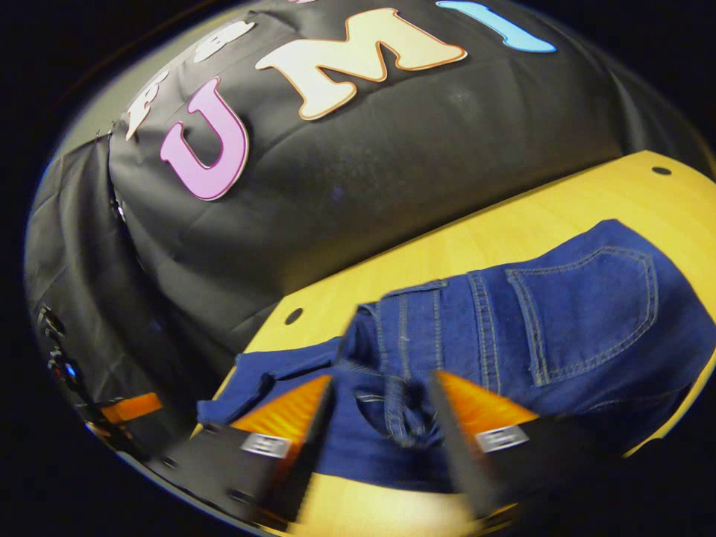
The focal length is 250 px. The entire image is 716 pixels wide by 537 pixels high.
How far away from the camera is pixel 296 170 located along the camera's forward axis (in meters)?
0.418

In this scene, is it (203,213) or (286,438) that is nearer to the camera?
(286,438)

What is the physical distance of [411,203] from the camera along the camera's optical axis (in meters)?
0.426

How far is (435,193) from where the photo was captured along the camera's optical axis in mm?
402

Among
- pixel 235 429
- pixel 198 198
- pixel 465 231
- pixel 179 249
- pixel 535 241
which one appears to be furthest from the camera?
pixel 179 249

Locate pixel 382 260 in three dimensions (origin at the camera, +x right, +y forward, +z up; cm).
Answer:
(4.9, 47.8, 1.8)

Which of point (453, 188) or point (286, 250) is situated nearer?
point (453, 188)

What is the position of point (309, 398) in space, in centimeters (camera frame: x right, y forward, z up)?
(-2.6, 10.1, -7.3)

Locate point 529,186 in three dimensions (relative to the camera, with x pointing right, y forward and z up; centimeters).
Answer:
(33.0, 35.0, 18.8)

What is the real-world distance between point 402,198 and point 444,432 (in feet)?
1.380

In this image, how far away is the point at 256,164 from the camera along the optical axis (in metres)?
0.418

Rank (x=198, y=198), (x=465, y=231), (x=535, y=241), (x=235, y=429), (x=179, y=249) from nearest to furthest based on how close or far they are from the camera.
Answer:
1. (x=235, y=429)
2. (x=535, y=241)
3. (x=465, y=231)
4. (x=198, y=198)
5. (x=179, y=249)

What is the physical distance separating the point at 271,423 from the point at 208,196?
0.580 meters

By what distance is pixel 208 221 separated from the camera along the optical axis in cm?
51.5

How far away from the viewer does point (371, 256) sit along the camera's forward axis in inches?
20.52

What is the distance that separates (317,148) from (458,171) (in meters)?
0.261

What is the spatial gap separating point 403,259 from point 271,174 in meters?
0.329

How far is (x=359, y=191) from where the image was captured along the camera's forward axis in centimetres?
42.7

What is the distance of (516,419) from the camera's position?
0.198 feet

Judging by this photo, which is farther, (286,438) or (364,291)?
(364,291)

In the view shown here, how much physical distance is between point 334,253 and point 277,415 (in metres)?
0.460

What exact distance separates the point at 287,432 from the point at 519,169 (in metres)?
0.508

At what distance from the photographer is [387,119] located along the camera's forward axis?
33.6cm
